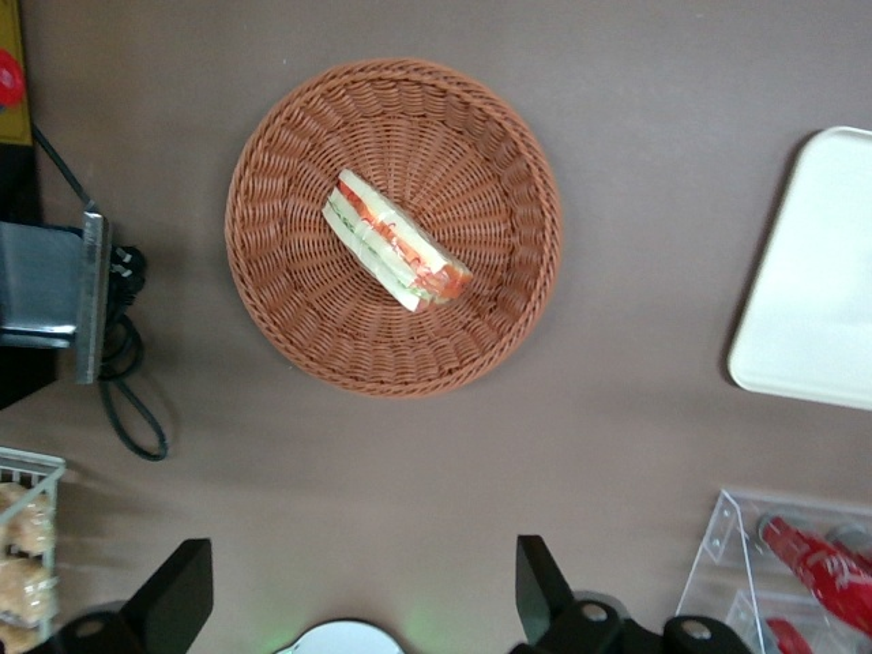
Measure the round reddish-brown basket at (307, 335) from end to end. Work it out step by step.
Physical size ≈ 28.8 cm
Opposite edges: (393, 60), (393, 395)
Size in pixels = 395 - 60 = 335 px
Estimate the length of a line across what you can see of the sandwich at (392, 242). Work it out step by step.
Physical size ≈ 5.3 cm
Opposite edges: (368, 270), (412, 220)
Size in pixels = sqrt((412 - 368)^2 + (270 - 220)^2) = 67 px
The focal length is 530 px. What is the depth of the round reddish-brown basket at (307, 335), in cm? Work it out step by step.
Distance from the camera = focal length * physical size / size in pixels = 530 * 28.8 / 335 = 45.6 cm
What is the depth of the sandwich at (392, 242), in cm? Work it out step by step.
Distance from the camera = focal length * physical size / size in pixels = 530 * 5.3 / 67 = 41.9 cm
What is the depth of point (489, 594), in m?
0.642
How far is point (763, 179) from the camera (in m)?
0.503
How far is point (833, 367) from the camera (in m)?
0.559
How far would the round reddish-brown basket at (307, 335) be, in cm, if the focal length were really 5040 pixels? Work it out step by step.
Distance from the camera = focal length * physical size / size in pixels = 5040 * 28.8 / 335 = 433.3 cm
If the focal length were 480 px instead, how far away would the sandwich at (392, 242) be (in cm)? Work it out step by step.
Distance from the camera = focal length * physical size / size in pixels = 480 * 5.3 / 67 = 38.0 cm
